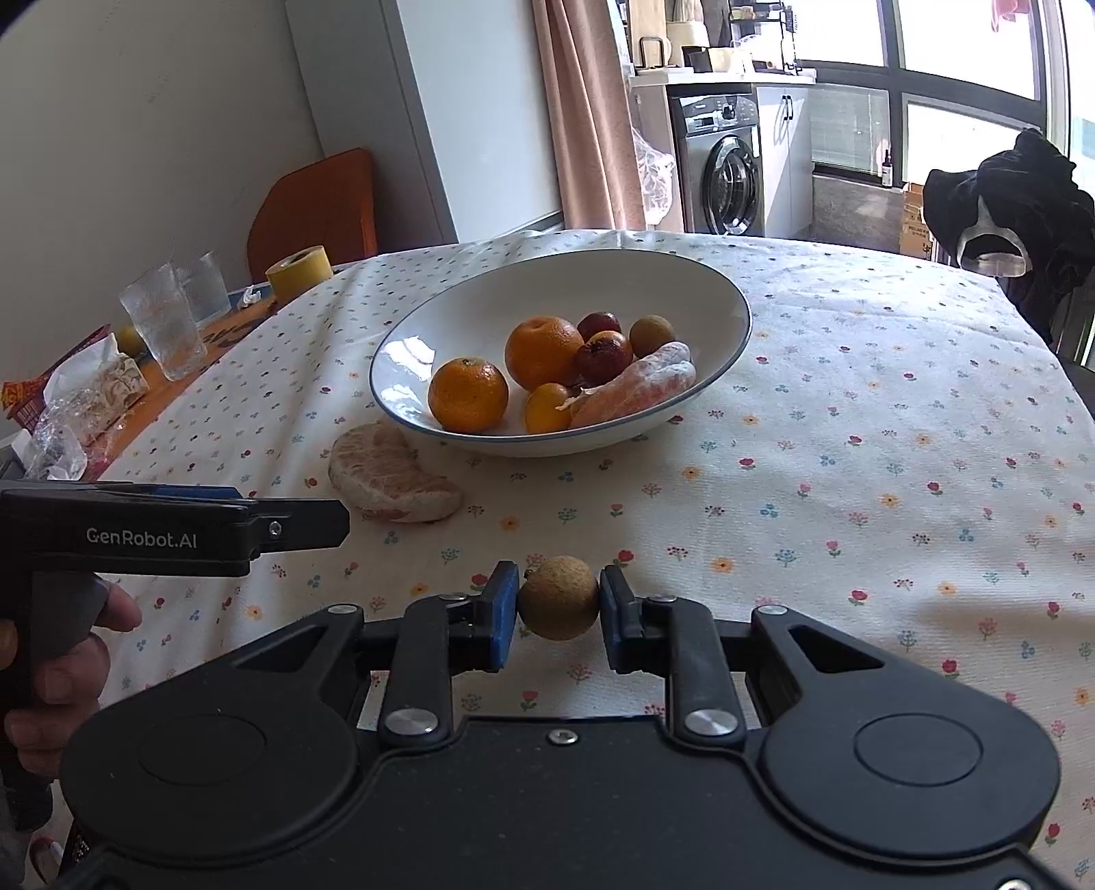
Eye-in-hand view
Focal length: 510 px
- Teleop here, how wide is the small brown round fruit so I can set the jaws?
a) 2.1 centimeters b) 4.3 centimeters c) 8.9 centimeters
- a) 2.1 centimeters
- What's the z-distance of the small kumquat from the camera?
a) 22.9 centimeters b) 16.3 centimeters
- a) 22.9 centimeters
- The small kumquat seen at (x=546, y=409) and the flowered tablecloth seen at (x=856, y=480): distance?
a) 35.9 centimeters b) 14.2 centimeters c) 22.5 centimeters d) 8.9 centimeters
- b) 14.2 centimeters
